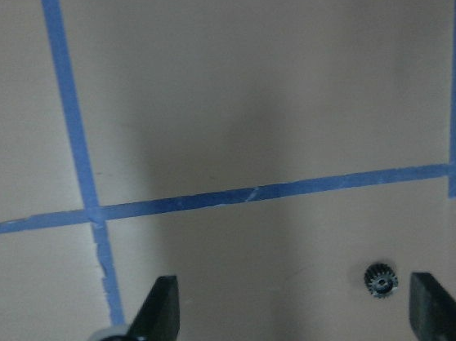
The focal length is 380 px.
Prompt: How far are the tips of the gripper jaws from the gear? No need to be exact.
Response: approx. 0.13 meters

